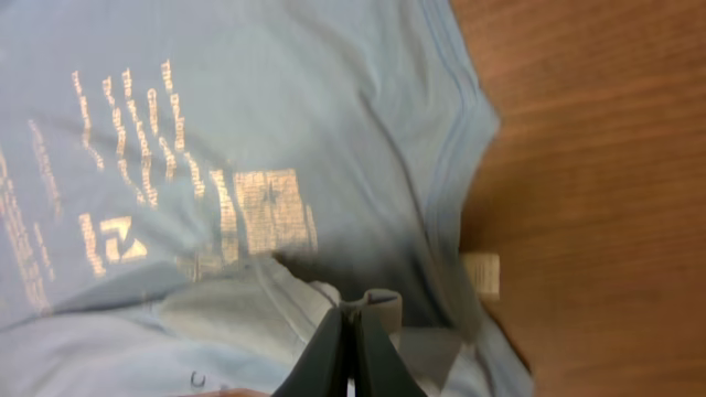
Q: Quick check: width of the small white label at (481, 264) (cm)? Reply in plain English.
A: In reality, the small white label at (481, 264) is 1.8cm wide.
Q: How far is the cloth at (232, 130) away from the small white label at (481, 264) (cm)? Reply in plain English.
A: As the crow flies, the cloth at (232, 130) to the small white label at (481, 264) is 19.9cm.
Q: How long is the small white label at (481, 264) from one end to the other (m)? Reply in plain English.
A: In real life, the small white label at (481, 264) is about 0.028m long.
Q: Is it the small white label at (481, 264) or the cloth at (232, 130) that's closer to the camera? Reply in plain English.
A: Between the small white label at (481, 264) and the cloth at (232, 130), the lens is nearest to the small white label.
